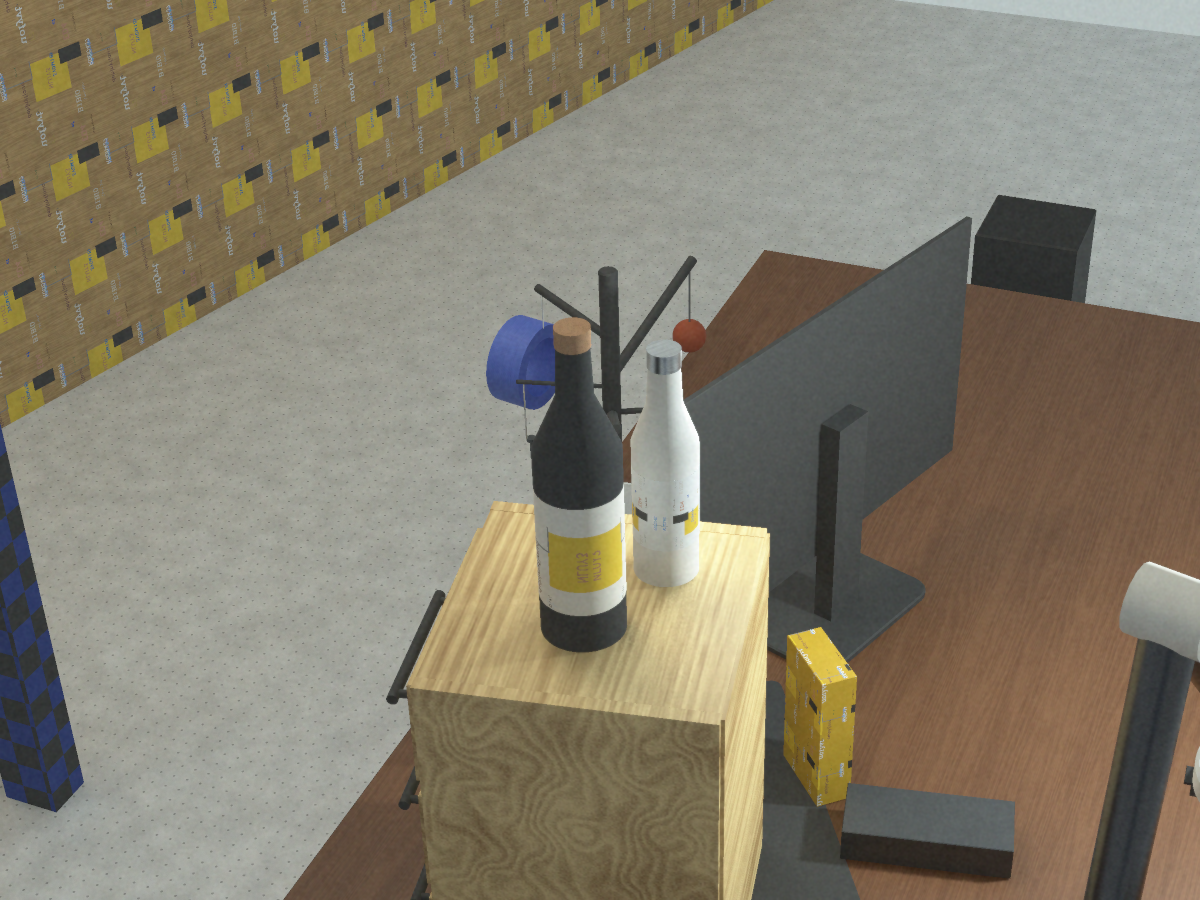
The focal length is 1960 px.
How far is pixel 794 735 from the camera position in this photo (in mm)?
2106

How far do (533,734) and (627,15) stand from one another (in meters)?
4.273

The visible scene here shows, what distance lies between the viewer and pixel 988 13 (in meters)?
6.129

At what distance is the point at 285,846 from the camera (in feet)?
10.391

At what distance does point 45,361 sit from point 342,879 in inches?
100.20

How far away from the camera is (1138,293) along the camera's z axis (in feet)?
15.129

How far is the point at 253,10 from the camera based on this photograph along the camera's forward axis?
14.632 feet

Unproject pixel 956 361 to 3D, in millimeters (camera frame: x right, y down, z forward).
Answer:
(438, -109, 2404)

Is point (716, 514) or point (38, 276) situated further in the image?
point (38, 276)

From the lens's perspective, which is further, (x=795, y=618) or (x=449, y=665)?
(x=795, y=618)

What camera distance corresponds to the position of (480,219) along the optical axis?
16.502 feet

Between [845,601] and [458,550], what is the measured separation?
1593 mm

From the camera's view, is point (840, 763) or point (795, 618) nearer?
point (840, 763)

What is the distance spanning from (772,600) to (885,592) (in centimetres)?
13.9

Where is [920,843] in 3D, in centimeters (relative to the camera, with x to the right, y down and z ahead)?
(32.6, 40.0, 198.8)

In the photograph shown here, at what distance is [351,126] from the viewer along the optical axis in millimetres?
4850

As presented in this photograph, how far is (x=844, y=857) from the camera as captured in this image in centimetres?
201.9
